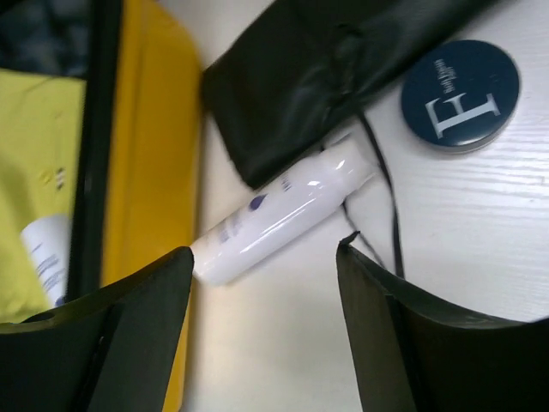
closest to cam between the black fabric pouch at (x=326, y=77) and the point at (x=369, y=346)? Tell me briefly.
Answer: That's the point at (x=369, y=346).
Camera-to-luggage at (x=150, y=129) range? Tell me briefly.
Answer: Its depth is about 9.8 inches.
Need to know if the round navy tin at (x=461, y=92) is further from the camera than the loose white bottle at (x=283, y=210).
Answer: No.
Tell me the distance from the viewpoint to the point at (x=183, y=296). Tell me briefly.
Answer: 5.3 inches from the camera.
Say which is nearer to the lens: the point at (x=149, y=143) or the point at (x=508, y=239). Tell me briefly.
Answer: The point at (x=508, y=239) is nearer.
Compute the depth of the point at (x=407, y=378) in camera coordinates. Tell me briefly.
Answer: 2.8 inches.
